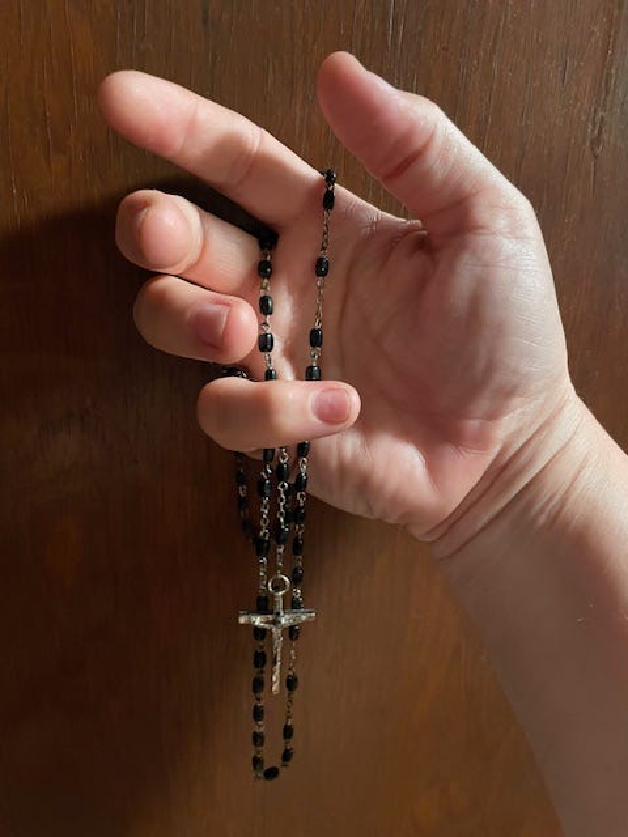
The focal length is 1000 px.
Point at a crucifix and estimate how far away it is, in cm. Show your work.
Pixel: (276, 623)
Edge pixels: (272, 692), (279, 576)
Apparent size = √((279 − 272)² + (692 − 576)²) = 116 px
Actual size ≈ 3.4 cm
Depth = focal length × actual size / apparent size = 1000 × 3.4 / 116 = 29.3 cm
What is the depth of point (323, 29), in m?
0.27
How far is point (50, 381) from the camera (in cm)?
28.7
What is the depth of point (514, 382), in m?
0.29
